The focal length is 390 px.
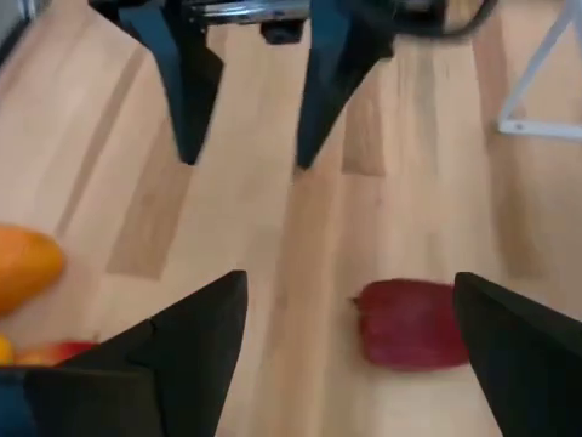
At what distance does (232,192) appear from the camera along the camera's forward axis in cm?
34.2

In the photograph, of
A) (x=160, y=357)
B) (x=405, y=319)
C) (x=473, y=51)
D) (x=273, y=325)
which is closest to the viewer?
(x=160, y=357)

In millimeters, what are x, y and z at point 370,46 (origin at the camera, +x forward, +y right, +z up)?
(189, 39, 83)

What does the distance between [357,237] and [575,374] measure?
0.255 metres

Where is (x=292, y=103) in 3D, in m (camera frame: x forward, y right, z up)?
(0.387, 0.002, 0.111)

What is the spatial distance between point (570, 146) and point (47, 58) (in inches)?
20.90

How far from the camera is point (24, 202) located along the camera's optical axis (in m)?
0.347

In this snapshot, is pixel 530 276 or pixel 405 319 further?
pixel 530 276

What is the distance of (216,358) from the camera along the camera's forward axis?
0.084 meters

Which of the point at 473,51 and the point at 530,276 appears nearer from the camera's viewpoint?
the point at 530,276

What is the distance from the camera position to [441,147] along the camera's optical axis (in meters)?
0.354

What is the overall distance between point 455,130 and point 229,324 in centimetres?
33.6

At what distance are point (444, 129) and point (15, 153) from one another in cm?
39.5

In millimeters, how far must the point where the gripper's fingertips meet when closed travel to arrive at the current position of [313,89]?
102

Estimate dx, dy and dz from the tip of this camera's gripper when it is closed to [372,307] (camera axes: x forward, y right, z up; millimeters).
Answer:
(134, 34, -36)

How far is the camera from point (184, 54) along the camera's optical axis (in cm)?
20.4

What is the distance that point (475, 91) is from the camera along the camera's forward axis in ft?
1.260

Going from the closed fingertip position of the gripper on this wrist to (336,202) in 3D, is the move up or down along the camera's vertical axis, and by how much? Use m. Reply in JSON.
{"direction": "up", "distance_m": 0.033}

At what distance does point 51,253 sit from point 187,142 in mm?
165

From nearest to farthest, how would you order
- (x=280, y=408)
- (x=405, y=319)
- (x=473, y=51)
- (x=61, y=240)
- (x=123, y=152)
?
(x=405, y=319) → (x=280, y=408) → (x=61, y=240) → (x=123, y=152) → (x=473, y=51)

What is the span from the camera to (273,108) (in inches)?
15.17

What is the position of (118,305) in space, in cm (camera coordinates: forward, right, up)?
(30.0, -12.8, -6.4)

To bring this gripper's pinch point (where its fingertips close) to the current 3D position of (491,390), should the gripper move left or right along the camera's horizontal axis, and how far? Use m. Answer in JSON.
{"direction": "right", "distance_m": 0.028}

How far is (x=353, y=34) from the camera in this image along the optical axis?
0.580 feet

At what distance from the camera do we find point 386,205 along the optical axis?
32.8 cm

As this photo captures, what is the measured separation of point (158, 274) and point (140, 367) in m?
0.263

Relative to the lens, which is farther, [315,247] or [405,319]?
[315,247]
